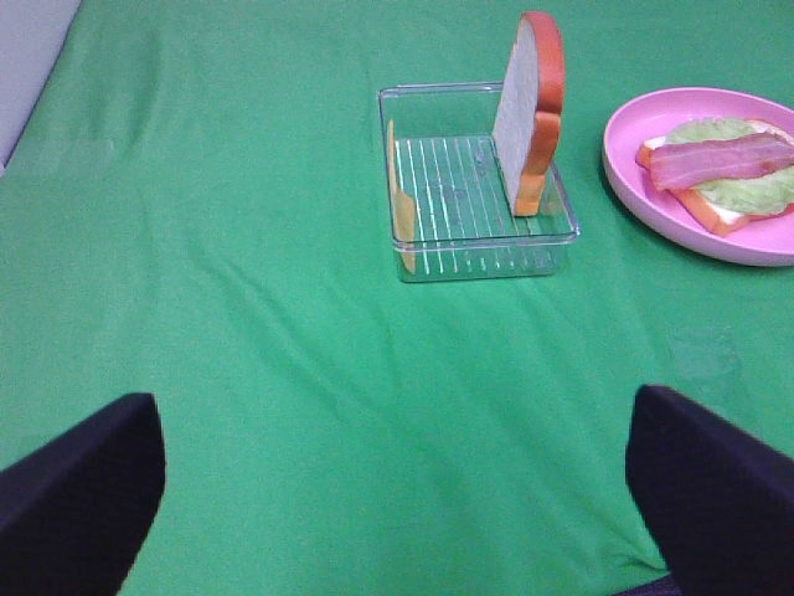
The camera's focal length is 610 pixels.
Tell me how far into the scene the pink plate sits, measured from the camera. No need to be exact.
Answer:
0.48 metres.
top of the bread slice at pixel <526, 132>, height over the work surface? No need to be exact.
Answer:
0.14 metres.
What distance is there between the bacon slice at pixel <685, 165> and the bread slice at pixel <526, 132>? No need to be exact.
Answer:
0.14 metres.
